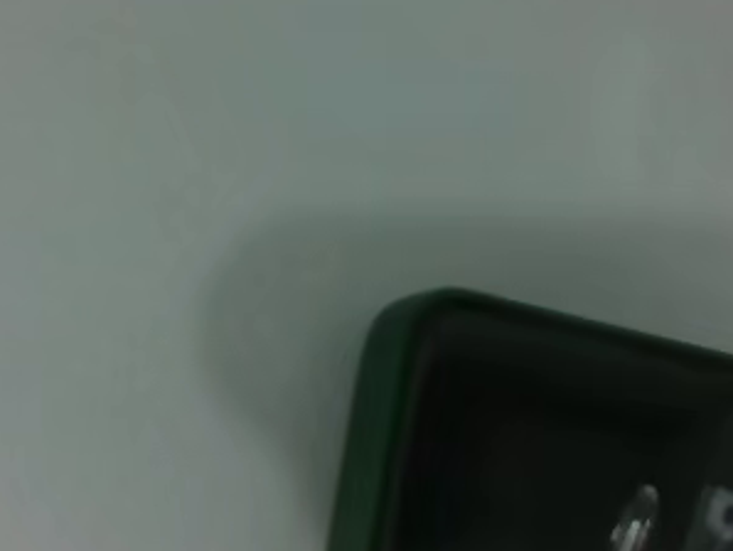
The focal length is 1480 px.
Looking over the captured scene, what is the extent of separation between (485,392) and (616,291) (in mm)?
37

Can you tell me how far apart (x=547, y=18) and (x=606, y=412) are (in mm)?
64

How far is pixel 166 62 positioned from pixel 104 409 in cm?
5.1

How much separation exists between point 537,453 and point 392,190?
0.045 m

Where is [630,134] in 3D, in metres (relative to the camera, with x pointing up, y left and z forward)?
(0.023, -0.043, 0.243)

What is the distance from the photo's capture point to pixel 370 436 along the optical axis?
213 millimetres

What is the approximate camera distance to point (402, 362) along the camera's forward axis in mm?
211

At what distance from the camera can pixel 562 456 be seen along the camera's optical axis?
219mm

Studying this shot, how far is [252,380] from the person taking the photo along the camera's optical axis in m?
0.213

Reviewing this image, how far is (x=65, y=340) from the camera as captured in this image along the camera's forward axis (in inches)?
7.99

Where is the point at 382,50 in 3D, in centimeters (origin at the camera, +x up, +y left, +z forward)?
(3.4, -0.2, 22.8)

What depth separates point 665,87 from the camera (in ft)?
0.810

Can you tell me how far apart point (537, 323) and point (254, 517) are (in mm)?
50

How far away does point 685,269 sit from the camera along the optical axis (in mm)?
245

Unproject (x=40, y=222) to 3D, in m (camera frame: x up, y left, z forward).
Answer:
(0.007, 0.045, 0.204)

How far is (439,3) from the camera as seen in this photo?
0.762 feet

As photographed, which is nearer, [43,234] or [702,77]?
[43,234]

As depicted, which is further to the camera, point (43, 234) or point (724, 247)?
point (724, 247)

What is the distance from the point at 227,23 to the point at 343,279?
4.1 centimetres

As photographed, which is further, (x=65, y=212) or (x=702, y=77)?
(x=702, y=77)

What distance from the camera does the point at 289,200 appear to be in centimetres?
21.9
